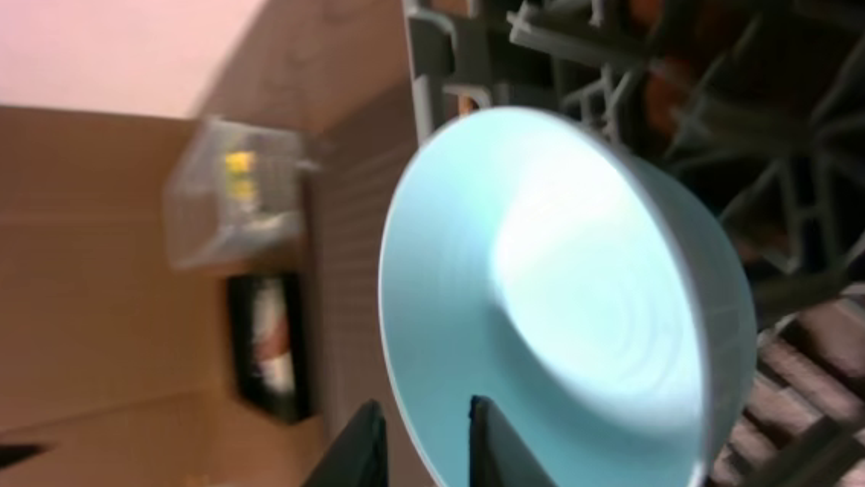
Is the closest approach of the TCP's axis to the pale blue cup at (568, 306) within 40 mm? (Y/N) N
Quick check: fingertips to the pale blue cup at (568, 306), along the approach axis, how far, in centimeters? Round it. 8 cm
